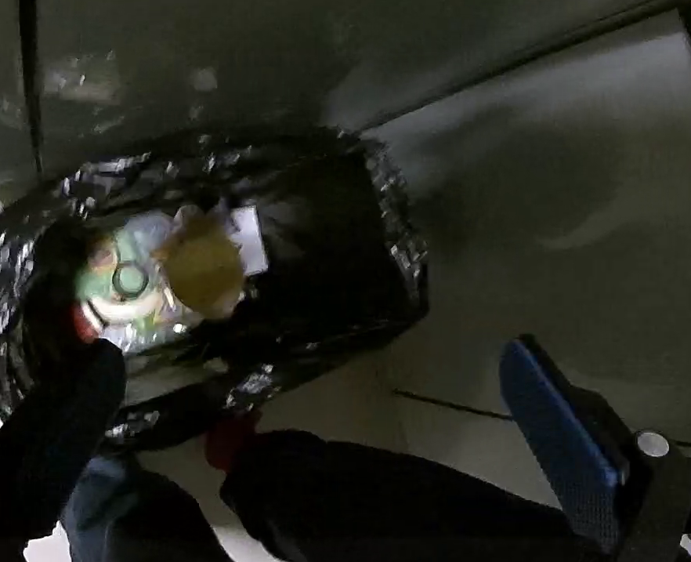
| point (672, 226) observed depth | 0.372 m |
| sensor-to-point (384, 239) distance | 0.470 m |
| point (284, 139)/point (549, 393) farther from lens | point (284, 139) |
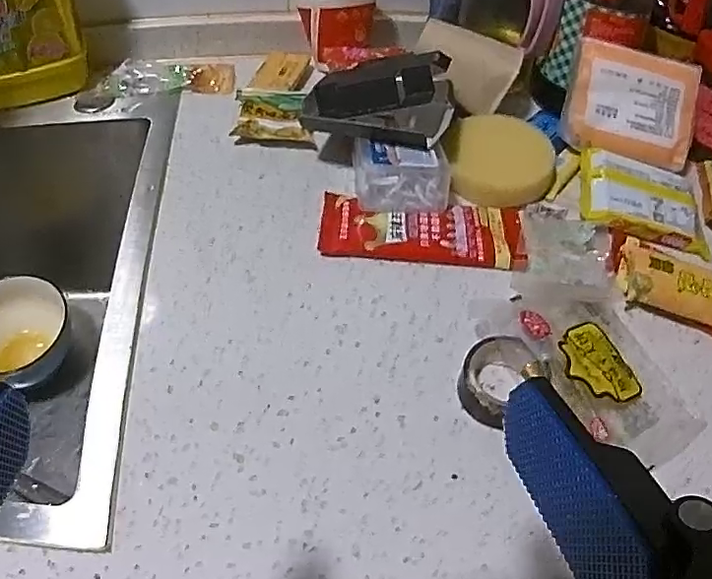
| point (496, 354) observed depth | 0.319 m |
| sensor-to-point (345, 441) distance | 0.297 m |
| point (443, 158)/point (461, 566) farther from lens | point (443, 158) |
